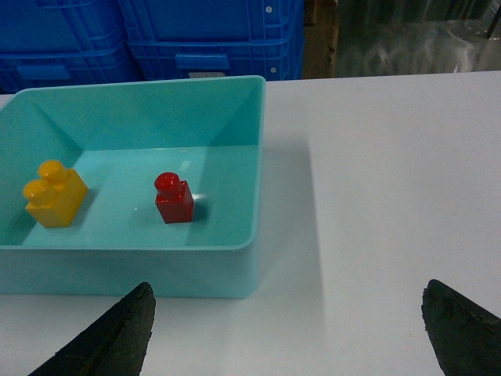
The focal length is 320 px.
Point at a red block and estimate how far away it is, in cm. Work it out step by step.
Pixel: (174, 203)
Opposite edges: (155, 198), (191, 196)
Apparent span = sqrt((191 - 155)^2 + (198 - 196)^2) = 36 px
Physical span: about 3.8 cm
Distance from the camera = focal length * physical span / apparent span = 320 * 3.8 / 36 = 33.8 cm
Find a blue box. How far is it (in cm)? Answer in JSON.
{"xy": [199, 133], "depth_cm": 41.9}
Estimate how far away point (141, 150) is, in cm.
43.7
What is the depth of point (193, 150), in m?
0.428
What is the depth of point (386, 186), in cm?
37.1
